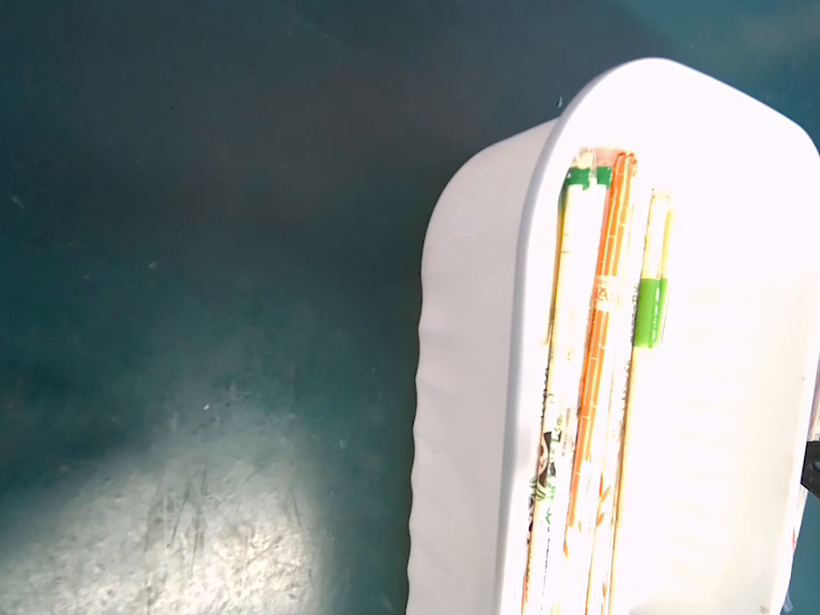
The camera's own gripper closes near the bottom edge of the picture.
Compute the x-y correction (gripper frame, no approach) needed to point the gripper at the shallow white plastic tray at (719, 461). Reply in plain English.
Shift 11.1cm to the right and 6.7cm down.
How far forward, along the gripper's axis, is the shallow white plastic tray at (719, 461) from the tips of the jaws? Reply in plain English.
Around 11.5cm to go.
